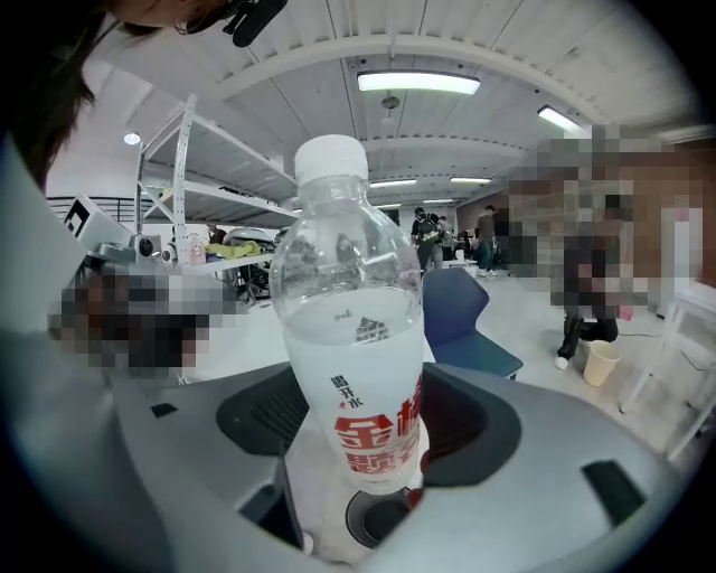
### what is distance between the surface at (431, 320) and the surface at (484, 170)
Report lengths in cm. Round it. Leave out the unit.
513

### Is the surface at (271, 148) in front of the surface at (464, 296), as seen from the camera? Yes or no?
No.

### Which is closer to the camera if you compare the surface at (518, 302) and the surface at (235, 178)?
surface at (235, 178)

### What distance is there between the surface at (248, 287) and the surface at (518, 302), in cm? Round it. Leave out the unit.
339

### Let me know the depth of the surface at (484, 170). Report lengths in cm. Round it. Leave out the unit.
355

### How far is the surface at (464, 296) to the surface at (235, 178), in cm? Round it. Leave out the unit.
222

